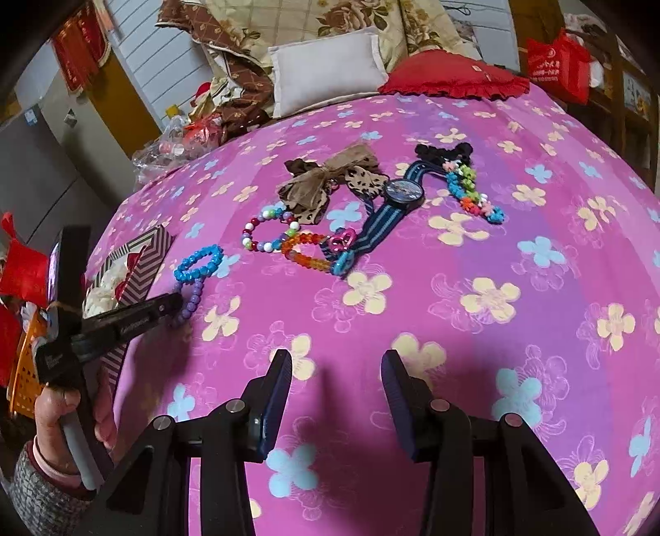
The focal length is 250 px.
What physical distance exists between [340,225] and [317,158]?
174mm

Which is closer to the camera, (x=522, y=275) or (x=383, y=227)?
(x=522, y=275)

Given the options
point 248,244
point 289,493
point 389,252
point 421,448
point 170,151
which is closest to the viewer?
point 421,448

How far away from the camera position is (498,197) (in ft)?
0.65

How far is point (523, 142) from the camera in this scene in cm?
23.8

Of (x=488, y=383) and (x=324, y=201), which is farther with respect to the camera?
(x=324, y=201)

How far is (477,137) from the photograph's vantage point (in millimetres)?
267

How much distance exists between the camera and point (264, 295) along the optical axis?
21.4cm

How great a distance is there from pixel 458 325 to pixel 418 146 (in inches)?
9.01

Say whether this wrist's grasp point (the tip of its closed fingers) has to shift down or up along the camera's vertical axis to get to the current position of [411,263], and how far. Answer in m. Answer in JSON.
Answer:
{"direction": "up", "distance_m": 0.058}

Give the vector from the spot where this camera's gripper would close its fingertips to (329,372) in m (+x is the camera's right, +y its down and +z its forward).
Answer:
(-0.003, 0.015, 0.030)

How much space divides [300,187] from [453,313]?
0.625 feet

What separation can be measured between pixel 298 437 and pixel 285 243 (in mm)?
169

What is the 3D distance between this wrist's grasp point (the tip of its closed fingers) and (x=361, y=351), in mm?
36

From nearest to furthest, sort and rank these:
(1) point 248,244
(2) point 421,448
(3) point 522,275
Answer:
(2) point 421,448 < (3) point 522,275 < (1) point 248,244

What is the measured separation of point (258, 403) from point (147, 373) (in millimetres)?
219

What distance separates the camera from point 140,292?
0.28 m

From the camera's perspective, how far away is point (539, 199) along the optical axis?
0.18 meters

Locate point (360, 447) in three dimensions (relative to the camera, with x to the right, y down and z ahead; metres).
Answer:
(0.016, 0.089, 0.126)

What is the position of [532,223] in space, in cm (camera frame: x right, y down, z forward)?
(17.9, -6.2, 17.0)

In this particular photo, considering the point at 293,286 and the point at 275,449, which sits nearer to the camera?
the point at 275,449

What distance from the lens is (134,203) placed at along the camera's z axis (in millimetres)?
626

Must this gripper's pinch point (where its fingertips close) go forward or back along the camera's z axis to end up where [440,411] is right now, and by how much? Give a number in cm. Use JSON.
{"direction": "back", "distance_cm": 5.6}

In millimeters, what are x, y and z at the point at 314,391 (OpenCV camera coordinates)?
(-11, 63, 155)

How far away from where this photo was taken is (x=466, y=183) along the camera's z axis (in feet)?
0.65

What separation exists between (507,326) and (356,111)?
0.52m

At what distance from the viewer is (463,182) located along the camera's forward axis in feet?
0.66
